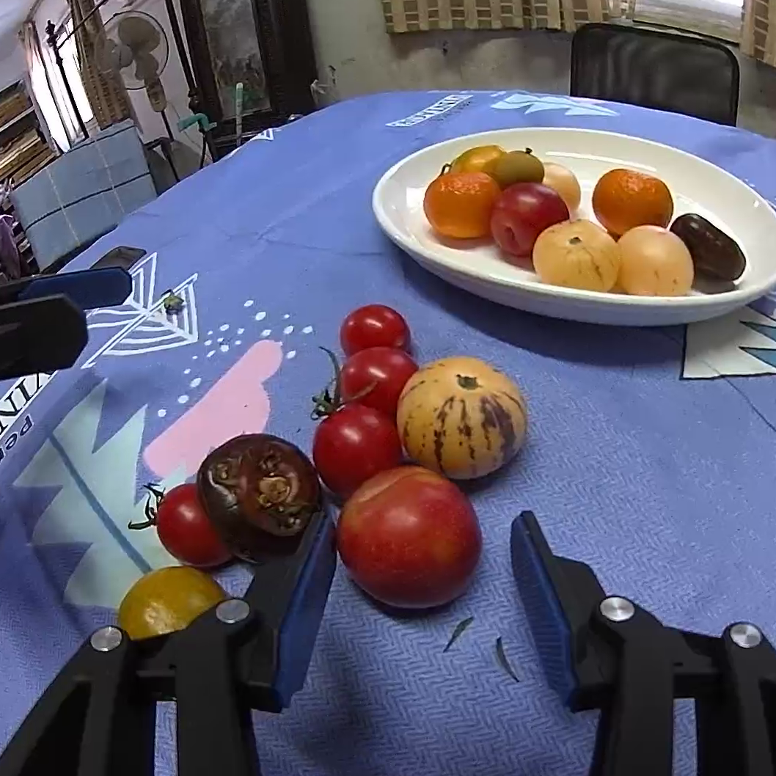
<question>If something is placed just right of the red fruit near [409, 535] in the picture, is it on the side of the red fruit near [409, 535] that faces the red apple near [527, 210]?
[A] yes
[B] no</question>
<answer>A</answer>
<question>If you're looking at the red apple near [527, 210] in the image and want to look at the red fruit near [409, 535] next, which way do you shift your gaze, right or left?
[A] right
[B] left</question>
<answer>B</answer>
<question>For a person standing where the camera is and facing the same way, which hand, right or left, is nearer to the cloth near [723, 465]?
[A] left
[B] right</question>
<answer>B</answer>
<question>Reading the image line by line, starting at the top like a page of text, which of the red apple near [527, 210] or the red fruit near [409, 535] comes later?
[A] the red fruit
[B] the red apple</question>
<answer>A</answer>
